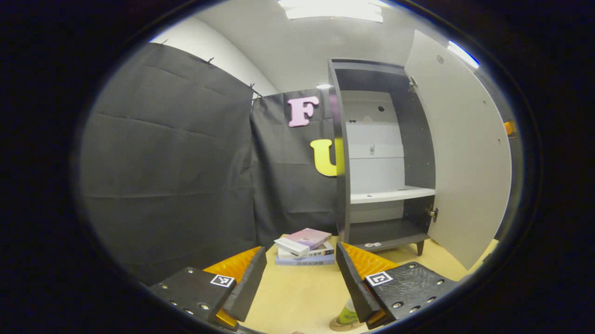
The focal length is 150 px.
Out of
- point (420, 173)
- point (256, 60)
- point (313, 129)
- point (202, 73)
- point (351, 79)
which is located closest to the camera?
point (420, 173)

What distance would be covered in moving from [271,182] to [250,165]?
22.8 centimetres

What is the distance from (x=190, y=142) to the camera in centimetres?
64.7

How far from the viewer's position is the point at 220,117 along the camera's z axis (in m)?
0.872

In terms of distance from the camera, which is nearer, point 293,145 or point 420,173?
point 420,173

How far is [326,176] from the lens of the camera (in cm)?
101.7

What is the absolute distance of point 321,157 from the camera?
1051 millimetres

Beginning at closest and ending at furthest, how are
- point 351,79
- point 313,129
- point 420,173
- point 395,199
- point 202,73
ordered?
point 395,199 < point 420,173 < point 351,79 < point 202,73 < point 313,129

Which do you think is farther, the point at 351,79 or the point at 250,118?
the point at 250,118

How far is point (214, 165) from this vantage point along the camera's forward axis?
81.1cm

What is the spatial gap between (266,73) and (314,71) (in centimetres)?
92.8

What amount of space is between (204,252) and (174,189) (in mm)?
428

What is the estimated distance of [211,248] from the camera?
2.090ft

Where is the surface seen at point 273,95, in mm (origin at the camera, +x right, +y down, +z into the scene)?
(-233, -824, 1296)

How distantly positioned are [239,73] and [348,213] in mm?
2205

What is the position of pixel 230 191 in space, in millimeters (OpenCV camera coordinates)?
(-445, 171, 909)

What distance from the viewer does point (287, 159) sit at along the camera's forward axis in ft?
3.601

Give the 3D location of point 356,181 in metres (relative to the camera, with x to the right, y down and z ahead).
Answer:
(0.292, 0.072, 0.688)

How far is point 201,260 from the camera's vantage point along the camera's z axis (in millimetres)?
541

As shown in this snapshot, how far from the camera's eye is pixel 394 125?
0.659m

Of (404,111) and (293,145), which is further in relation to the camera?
(293,145)

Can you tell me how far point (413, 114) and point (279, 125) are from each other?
3.277 ft

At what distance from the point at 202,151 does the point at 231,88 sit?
2.235ft
